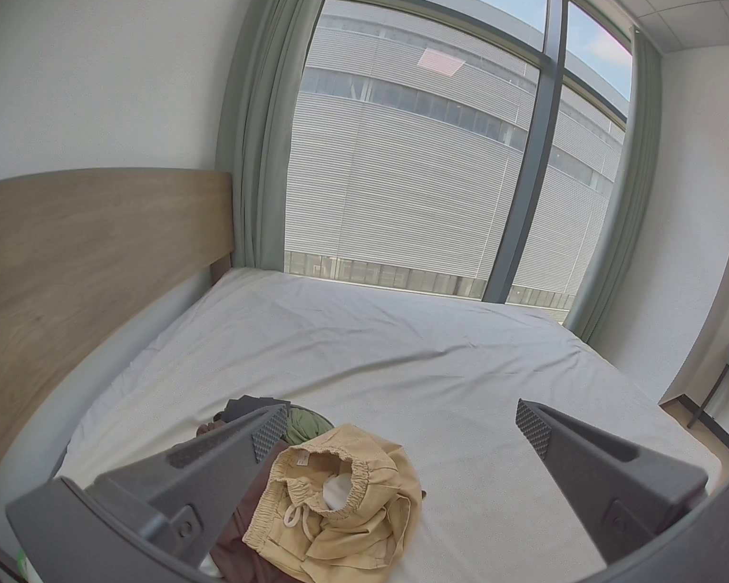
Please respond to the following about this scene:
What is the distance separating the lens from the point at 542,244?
1.347m

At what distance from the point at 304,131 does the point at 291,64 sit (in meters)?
0.343

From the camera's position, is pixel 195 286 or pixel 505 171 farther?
pixel 505 171

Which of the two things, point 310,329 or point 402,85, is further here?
point 402,85

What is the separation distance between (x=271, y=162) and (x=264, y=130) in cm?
15.6

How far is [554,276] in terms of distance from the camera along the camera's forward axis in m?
1.442

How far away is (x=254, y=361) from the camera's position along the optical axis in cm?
65.5

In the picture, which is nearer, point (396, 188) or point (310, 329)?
point (310, 329)

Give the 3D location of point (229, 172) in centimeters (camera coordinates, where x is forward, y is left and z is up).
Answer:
(103.5, 65.4, 55.4)

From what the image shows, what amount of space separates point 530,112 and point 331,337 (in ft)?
5.734

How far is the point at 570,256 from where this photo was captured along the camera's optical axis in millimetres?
1390

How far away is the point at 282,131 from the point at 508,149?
4.209ft

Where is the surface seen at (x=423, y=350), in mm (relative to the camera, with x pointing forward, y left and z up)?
(843, -205, -209)

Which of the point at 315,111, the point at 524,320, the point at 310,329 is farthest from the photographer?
the point at 524,320

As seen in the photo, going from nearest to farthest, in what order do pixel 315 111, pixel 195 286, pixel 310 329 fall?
pixel 310 329 < pixel 195 286 < pixel 315 111

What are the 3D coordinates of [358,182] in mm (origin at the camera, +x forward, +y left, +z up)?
(1252, 39, 581)

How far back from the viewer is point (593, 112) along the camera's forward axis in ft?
3.390

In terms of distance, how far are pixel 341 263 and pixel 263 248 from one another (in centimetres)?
43.2

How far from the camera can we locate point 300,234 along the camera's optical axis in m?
1.326

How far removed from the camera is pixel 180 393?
49.2 cm

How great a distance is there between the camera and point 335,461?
1.245 feet

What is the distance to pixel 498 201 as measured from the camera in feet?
4.398

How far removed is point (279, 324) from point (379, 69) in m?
1.339
